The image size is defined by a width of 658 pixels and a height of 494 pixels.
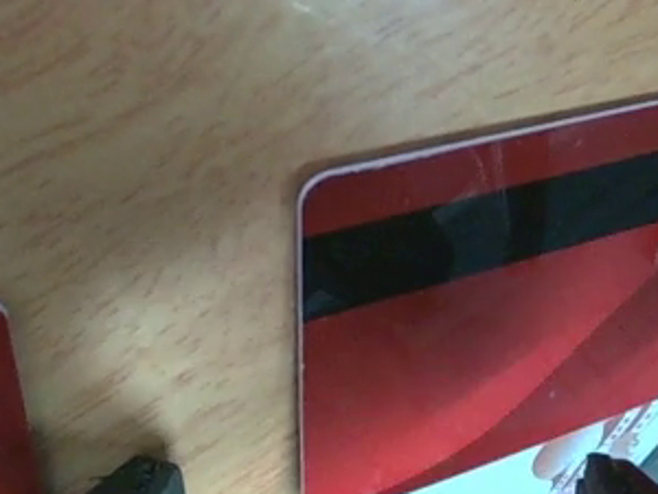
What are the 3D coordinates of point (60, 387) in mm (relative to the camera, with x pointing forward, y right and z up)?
(84, -26, -13)

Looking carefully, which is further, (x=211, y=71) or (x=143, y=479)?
(x=143, y=479)

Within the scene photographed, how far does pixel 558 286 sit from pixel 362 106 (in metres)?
0.041

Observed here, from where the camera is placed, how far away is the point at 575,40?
81 mm

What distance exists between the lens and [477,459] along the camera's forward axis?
121mm

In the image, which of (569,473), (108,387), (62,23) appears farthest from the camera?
(569,473)

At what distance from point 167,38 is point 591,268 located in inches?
2.44

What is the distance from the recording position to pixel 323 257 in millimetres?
86

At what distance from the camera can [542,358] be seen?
112mm

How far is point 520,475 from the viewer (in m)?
0.129

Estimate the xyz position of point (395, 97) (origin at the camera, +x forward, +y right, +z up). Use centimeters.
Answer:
(7.7, 0.6, 1.4)

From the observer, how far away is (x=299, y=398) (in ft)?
0.324

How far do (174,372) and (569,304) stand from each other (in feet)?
0.163

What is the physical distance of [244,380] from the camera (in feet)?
0.307

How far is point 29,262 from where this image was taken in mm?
74

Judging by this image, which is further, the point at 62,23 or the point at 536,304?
the point at 536,304

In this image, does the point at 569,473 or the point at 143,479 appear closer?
the point at 143,479

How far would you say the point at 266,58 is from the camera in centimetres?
7.0

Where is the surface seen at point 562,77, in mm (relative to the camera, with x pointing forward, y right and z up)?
(83, 23, 17)

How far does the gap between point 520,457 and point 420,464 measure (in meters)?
0.019

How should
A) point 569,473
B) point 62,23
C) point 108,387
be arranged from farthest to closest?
1. point 569,473
2. point 108,387
3. point 62,23

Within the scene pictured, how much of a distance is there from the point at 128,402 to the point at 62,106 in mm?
35
